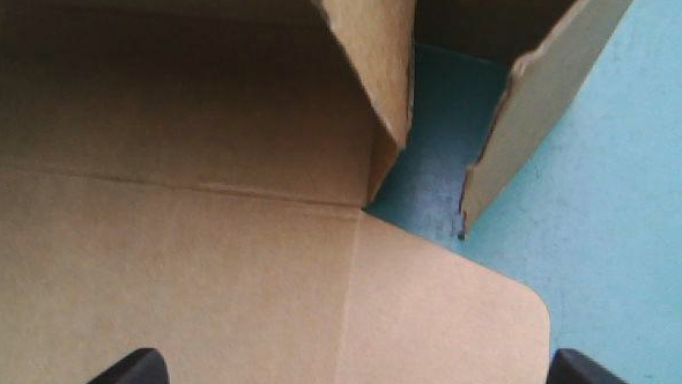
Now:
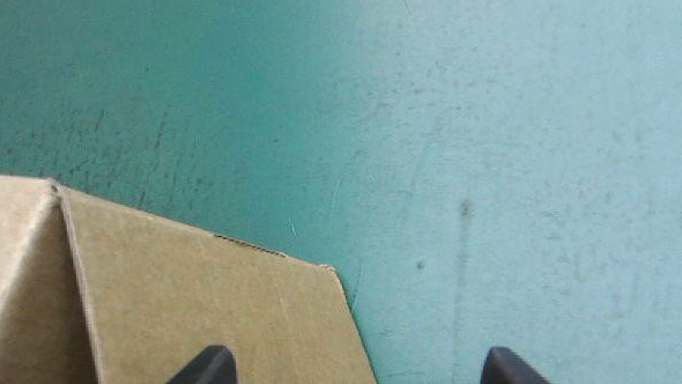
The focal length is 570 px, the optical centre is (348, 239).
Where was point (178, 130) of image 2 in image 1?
out of view
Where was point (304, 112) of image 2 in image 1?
out of view
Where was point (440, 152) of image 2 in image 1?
out of view
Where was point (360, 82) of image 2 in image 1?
out of view
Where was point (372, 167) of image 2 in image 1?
out of view
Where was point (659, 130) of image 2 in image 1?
out of view
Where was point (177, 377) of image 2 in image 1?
on the gripper
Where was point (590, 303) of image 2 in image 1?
[595, 72]
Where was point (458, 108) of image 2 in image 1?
out of view
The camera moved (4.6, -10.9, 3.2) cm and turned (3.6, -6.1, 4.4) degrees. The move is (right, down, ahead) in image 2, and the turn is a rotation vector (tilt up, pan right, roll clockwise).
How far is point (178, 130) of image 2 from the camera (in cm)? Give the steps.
In image 1: out of view, so can't triangulate
Depth ≈ 33.7 cm
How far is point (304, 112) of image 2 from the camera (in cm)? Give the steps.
In image 1: out of view, so can't triangulate
Depth ≈ 32.2 cm
